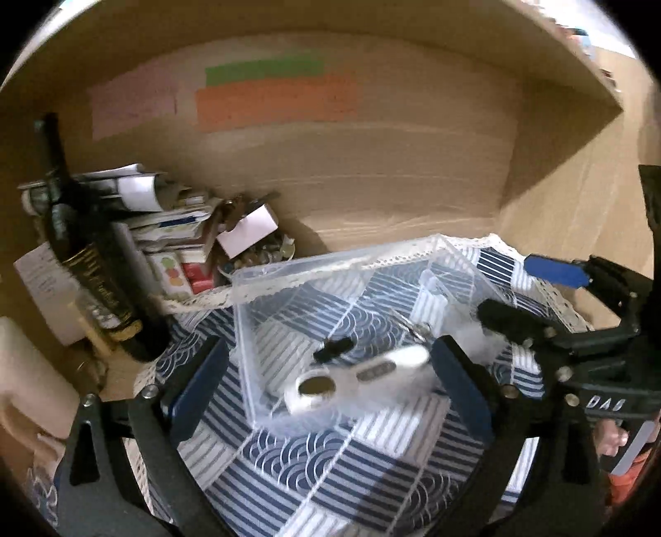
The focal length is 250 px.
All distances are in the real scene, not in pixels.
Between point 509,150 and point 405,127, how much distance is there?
0.227 meters

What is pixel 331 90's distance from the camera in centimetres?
26.3

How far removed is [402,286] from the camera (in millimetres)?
335

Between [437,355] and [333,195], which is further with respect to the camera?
[333,195]

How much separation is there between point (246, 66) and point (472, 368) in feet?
1.146

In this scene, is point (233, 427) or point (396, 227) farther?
point (396, 227)

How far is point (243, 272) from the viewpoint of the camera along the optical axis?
246 mm

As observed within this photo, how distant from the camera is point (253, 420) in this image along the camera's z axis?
0.133m

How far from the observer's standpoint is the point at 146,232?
213mm

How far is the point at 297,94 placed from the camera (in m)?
0.259

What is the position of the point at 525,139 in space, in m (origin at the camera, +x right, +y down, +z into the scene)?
(0.346, -0.226, 0.305)

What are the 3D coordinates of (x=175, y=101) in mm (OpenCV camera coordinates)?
(-194, -209, 224)

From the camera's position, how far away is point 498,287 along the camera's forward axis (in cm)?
32.7

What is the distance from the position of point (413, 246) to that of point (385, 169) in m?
0.126

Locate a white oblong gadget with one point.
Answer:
(360, 376)

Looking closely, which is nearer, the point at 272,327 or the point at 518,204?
the point at 272,327

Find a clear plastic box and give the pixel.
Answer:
(331,264)

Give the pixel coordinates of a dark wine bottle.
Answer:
[91,264]

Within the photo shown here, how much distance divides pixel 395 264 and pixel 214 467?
34.1cm

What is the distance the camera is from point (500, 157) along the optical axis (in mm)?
352
